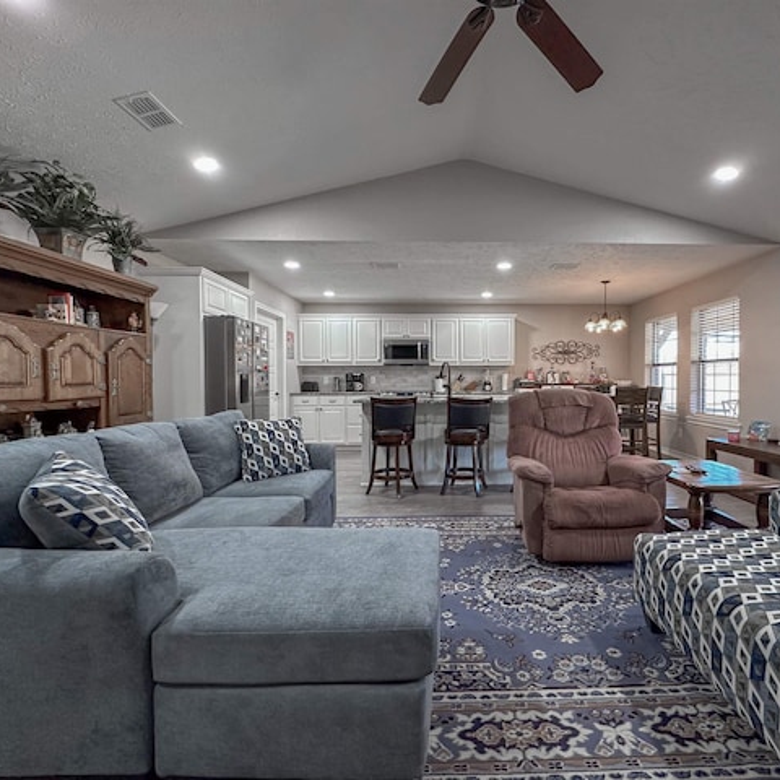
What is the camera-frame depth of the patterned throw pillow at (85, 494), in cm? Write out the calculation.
Edges: (18, 509), (139, 510)
Actual size across the view: about 35.7 cm
Size in pixels = sqrt((139 - 18)^2 + (510 - 509)^2) = 121 px
Focal length: about 440 px
Depth = focal length * actual size / size in pixels = 440 * 35.7 / 121 = 129.8 cm
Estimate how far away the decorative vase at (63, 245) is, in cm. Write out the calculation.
Edges: (32, 230), (86, 245)
Actual size across the view: about 34.5 cm
Size in pixels = sqrt((86 - 32)^2 + (245 - 230)^2) = 56 px
Depth = focal length * actual size / size in pixels = 440 * 34.5 / 56 = 271.1 cm
